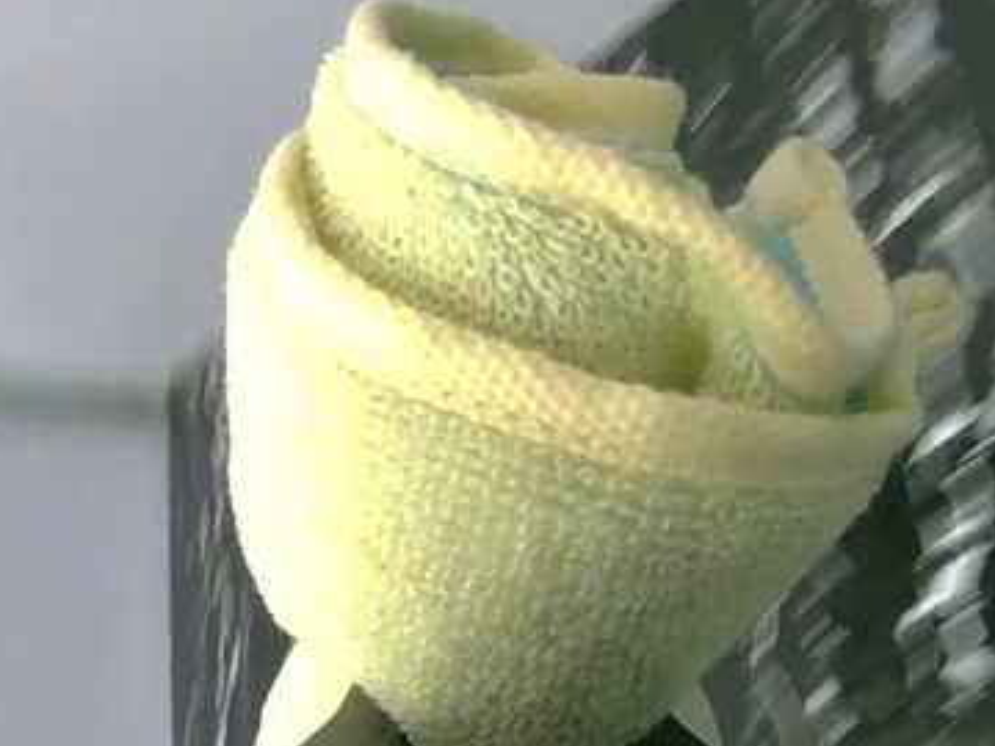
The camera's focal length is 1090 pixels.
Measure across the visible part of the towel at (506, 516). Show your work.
Actual span ≈ 5.1 cm
Edges: (228, 350), (726, 648)
Apparent span = √((726 − 228)² + (648 − 350)²) = 580 px
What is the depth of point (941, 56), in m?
0.338
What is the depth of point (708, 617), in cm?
9.2
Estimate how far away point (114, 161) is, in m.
0.546
